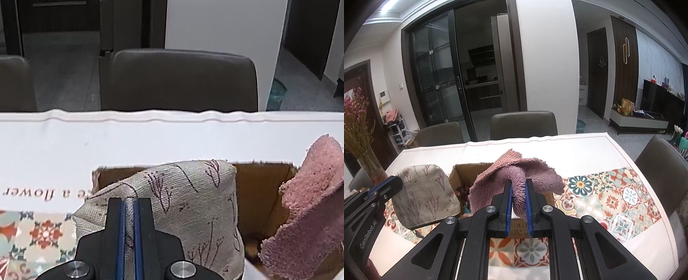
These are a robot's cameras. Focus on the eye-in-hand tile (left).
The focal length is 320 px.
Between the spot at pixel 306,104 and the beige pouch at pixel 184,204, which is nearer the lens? beige pouch at pixel 184,204
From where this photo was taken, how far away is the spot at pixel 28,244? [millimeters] 407
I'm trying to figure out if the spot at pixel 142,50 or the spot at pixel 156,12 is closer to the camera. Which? spot at pixel 142,50
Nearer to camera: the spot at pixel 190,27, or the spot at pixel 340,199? spot at pixel 340,199
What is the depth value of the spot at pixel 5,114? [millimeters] 668
